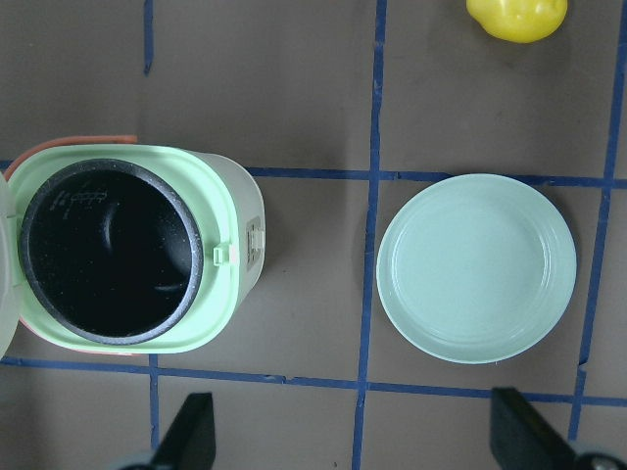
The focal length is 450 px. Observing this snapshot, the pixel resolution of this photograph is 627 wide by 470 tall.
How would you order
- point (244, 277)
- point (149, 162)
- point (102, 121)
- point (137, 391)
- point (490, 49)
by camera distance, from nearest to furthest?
point (149, 162)
point (244, 277)
point (490, 49)
point (102, 121)
point (137, 391)

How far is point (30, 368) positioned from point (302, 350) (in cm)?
33.5

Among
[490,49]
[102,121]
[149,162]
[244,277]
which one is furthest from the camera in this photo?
[102,121]

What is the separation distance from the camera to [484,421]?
0.513 m

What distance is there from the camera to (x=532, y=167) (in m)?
0.468

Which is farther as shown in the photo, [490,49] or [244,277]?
[490,49]

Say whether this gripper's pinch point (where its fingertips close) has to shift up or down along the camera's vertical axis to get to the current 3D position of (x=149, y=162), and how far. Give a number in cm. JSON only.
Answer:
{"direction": "up", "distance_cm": 11.1}

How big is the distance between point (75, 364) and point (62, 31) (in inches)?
14.98

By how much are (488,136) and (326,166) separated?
17.0 cm

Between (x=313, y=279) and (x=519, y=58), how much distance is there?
0.313m

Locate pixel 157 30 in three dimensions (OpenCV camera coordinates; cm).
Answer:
(-17.1, -21.3, 47.8)

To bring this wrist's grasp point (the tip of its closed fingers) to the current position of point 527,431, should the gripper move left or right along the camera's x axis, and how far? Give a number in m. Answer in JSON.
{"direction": "right", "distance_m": 0.045}

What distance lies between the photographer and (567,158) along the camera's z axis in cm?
46.4

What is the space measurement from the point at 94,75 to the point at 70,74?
0.092 ft

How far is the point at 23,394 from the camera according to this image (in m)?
0.555

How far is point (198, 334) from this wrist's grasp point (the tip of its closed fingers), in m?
0.213

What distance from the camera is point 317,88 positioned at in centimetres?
47.4

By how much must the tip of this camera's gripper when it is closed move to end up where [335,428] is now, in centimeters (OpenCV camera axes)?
(0.8, 16.9, 36.9)

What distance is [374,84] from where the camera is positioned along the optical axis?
469 mm

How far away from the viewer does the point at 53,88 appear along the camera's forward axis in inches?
19.51

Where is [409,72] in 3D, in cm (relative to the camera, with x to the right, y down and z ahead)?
(9.2, -16.3, 46.4)

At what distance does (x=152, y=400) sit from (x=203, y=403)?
1.521 ft

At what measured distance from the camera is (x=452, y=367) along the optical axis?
0.507 m

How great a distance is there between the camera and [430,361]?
508 mm

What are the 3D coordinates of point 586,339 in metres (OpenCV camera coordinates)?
(0.290, 0.116, 0.489)

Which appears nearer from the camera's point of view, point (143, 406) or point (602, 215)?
point (602, 215)

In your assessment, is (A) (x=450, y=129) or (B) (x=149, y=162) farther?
(A) (x=450, y=129)
